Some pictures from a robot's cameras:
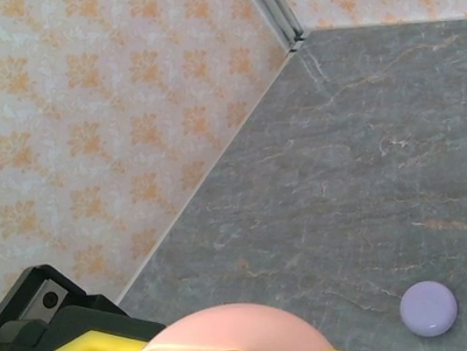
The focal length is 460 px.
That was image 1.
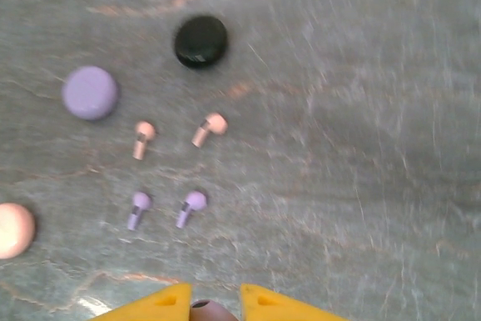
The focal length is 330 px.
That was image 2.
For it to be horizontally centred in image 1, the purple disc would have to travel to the left.
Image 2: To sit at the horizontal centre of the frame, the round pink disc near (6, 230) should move right.
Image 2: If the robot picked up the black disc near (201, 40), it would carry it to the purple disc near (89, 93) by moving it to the left in the frame.
